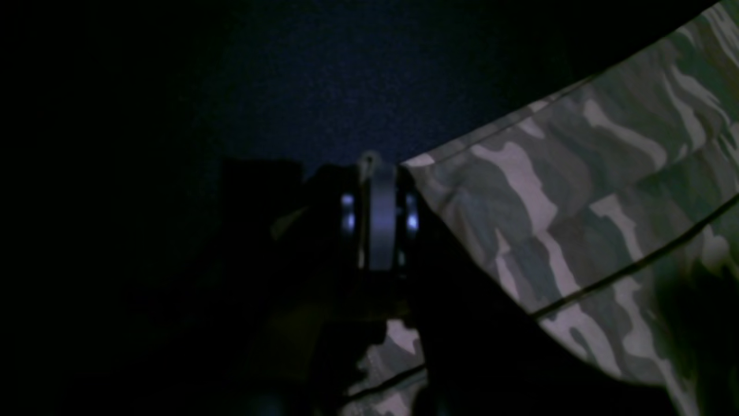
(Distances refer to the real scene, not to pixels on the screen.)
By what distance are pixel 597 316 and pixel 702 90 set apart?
0.132 metres

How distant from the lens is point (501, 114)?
0.164 m

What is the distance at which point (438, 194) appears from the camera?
0.156 metres

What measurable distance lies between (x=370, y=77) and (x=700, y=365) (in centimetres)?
22.3

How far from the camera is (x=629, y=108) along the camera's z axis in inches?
6.27

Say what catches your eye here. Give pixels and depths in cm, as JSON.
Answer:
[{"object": "t-shirt", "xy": [577, 220], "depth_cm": 16.0}]

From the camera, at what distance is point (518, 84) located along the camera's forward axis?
0.540 ft

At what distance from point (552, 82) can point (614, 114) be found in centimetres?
3.5

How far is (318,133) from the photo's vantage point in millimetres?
162

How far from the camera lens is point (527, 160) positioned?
0.520 ft

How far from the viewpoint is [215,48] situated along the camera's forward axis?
0.166 metres

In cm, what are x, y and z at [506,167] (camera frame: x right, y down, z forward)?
(6.6, -2.2, 15.8)

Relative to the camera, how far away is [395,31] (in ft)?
0.546

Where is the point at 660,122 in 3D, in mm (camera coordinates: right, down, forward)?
(146, -45, 158)

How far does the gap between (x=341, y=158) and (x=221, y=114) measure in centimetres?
6.7
